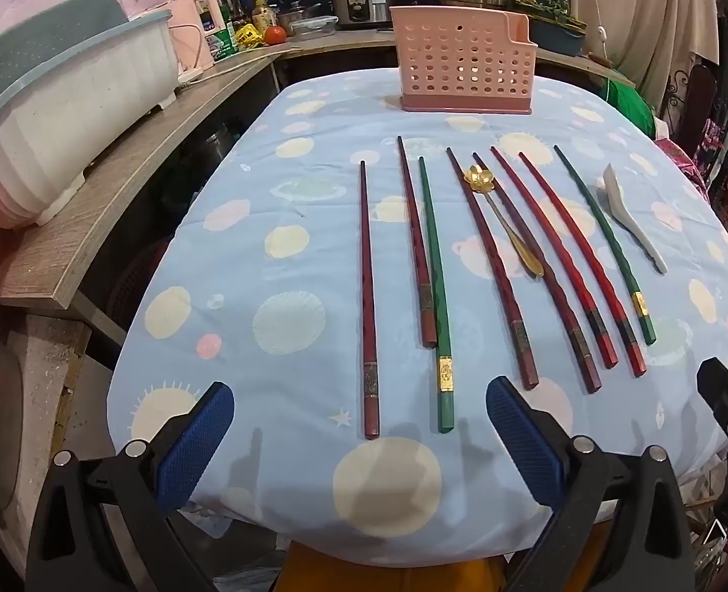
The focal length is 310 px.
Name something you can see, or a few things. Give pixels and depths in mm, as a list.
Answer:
- blue cloth (306, 266): 212 mm
- pink perforated holder (462, 60): 282 mm

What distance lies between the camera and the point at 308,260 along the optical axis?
216 millimetres

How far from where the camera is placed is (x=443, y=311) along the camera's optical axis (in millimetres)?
176

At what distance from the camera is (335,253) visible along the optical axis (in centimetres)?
21.7

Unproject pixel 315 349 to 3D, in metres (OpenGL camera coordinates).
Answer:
(-0.028, -0.031, -0.176)

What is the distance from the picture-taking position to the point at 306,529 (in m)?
0.120

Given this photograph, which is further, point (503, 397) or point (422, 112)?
point (422, 112)

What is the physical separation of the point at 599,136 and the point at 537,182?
0.208 m

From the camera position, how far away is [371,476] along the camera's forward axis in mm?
132

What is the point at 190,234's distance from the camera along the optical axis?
25.4 centimetres

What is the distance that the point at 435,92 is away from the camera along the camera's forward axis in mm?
325

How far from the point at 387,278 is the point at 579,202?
19.7 centimetres

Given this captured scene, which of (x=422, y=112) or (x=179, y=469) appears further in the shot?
(x=422, y=112)

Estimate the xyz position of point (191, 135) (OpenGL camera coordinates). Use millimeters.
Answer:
(-381, 353, -540)

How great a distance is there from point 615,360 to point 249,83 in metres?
0.855

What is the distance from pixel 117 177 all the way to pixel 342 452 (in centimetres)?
33.1

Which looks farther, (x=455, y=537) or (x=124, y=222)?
(x=124, y=222)

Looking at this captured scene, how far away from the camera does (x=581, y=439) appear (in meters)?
0.066
